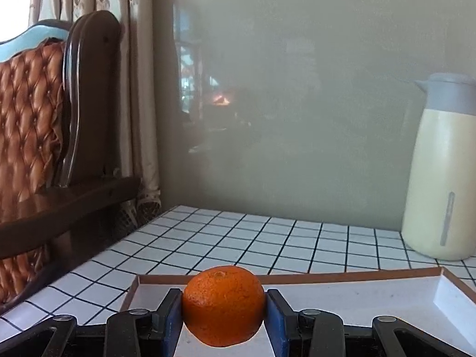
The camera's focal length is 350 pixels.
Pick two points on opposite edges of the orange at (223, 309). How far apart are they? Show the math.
Physical size ≈ 3.3 cm
Endpoints: (223, 266), (223, 346)
Size in the image = 346 - 266 = 80 px
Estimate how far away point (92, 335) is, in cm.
9.0
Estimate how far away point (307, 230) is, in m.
0.569
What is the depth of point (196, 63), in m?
0.639
